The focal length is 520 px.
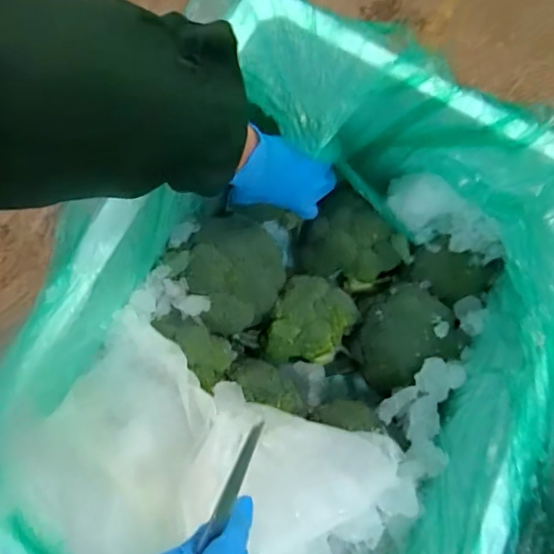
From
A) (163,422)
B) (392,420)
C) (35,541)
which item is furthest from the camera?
(392,420)

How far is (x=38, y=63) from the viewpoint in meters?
0.262

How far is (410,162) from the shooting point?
1.872 ft

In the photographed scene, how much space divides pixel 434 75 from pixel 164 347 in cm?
36.5

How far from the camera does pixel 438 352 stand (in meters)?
0.553

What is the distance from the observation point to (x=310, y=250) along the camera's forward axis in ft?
2.032

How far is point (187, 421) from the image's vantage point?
1.604 ft

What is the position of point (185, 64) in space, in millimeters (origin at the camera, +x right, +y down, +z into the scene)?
(-66, -152, 373)

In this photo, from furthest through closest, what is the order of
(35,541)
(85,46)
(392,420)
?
(392,420), (35,541), (85,46)

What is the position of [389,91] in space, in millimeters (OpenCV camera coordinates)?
(107, -176, 493)

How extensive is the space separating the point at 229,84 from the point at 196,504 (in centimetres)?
35.4

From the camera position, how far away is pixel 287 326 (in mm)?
586

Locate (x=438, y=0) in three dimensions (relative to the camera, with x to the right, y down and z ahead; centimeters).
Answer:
(41.0, -70.0, 131.5)

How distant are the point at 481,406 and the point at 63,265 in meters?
0.394

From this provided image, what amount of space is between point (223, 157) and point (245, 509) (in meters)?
0.282

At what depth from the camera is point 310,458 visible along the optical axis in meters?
0.485

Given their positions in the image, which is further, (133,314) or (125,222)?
(133,314)

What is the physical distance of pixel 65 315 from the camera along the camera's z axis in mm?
412

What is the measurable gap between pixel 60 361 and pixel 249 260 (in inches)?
8.43

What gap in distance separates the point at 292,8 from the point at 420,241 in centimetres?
28.2

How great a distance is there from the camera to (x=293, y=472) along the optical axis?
0.472 meters

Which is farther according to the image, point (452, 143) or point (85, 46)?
point (452, 143)

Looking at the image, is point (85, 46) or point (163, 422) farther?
point (163, 422)
